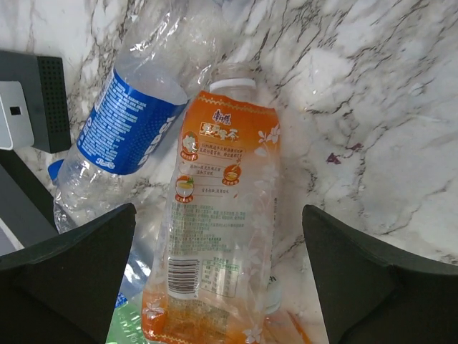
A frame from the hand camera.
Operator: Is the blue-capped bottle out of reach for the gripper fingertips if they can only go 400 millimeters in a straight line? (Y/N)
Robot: N
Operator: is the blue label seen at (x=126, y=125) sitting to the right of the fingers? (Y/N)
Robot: N
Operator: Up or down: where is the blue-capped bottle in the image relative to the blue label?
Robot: up
